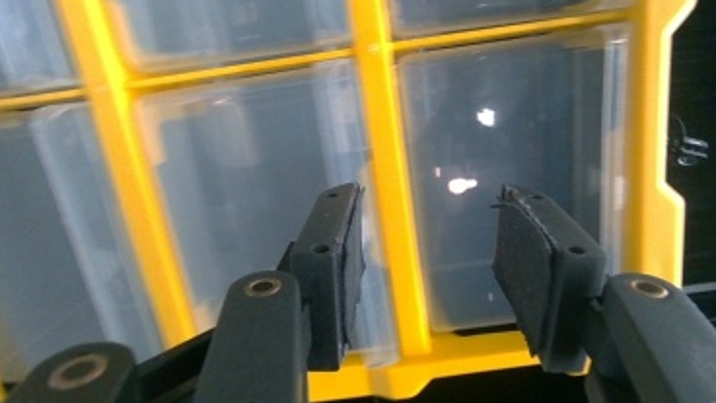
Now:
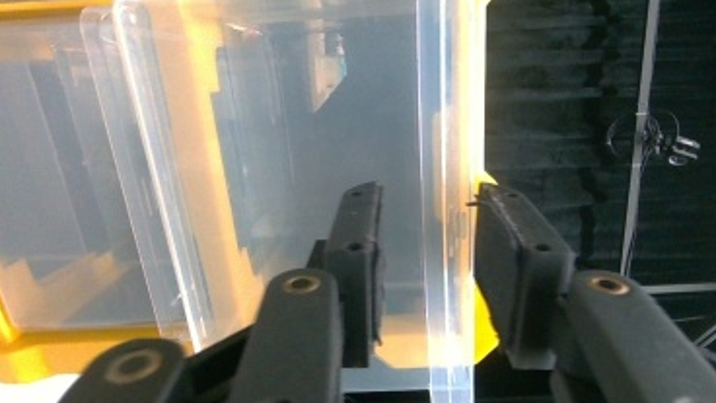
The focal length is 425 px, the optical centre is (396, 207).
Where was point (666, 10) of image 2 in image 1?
hidden
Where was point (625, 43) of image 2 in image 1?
hidden
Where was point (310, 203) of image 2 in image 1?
[479, 222]
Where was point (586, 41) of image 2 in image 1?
hidden
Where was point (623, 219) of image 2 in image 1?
hidden
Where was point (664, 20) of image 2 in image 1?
hidden
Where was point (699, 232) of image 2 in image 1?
[715, 230]
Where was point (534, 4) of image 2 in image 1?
hidden
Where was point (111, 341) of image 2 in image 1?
hidden
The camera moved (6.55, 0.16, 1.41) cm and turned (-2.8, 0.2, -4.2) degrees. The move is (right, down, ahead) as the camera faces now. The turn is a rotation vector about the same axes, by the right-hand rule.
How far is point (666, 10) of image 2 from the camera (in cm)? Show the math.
Match in image 1: hidden, so can't triangulate
Depth by eye ≈ 174.1 cm
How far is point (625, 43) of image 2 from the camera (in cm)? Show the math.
Match in image 1: hidden, so can't triangulate
Depth by eye ≈ 176.1 cm
